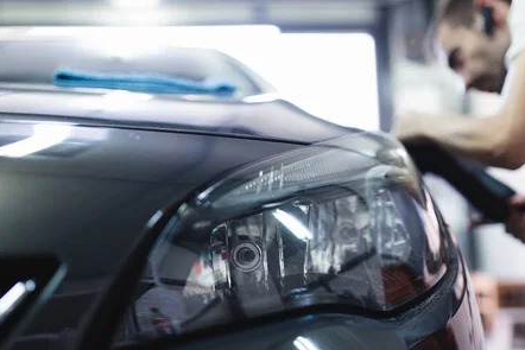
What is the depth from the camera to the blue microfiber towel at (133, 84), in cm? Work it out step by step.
Edge pixels: (53, 78), (237, 88)
True span across the view: about 33.6 cm
Apparent span = sqrt((237 - 53)^2 + (88 - 78)^2) = 184 px
Focal length: about 590 px
Depth = focal length * true span / apparent span = 590 * 33.6 / 184 = 107.7 cm
